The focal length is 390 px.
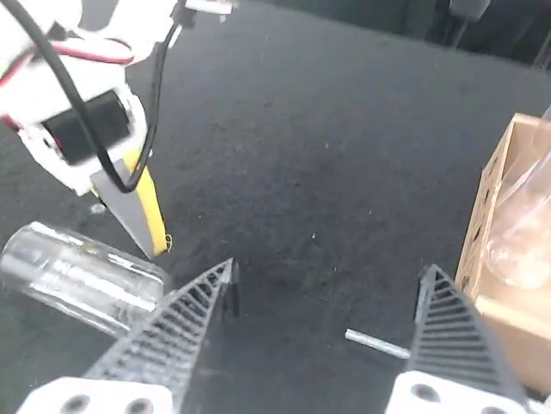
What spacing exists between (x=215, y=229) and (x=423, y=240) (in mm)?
134

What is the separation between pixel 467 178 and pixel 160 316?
25.7 cm

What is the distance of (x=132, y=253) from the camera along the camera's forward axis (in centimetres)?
25.9

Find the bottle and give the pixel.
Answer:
(77, 276)

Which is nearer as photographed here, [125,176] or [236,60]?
[125,176]

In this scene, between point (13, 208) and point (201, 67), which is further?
point (201, 67)

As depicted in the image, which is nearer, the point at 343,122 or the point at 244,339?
the point at 244,339

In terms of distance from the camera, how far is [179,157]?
30.2 centimetres

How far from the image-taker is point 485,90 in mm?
342

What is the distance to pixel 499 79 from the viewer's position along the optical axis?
350 millimetres

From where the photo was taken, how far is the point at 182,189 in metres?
0.282

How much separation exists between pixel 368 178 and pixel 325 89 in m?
0.109

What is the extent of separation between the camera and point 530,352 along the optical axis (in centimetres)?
18.0

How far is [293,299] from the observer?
0.227 m

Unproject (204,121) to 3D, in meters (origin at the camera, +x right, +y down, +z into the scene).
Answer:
(-0.055, -0.067, 0.325)

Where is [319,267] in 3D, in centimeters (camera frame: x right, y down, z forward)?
(3.0, 4.0, 23.8)

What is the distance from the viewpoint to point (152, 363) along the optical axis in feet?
0.281

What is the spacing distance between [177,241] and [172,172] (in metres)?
0.062
